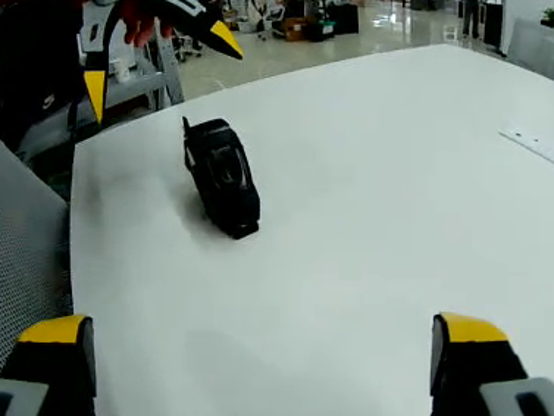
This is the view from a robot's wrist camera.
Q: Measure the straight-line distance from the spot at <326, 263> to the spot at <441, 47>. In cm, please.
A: 95.9 cm
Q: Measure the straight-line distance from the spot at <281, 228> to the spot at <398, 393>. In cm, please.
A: 17.3 cm
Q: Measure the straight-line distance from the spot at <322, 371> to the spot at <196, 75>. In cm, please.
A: 377.8 cm
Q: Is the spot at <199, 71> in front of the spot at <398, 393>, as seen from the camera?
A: no
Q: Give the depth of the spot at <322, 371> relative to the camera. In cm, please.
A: 17.9 cm
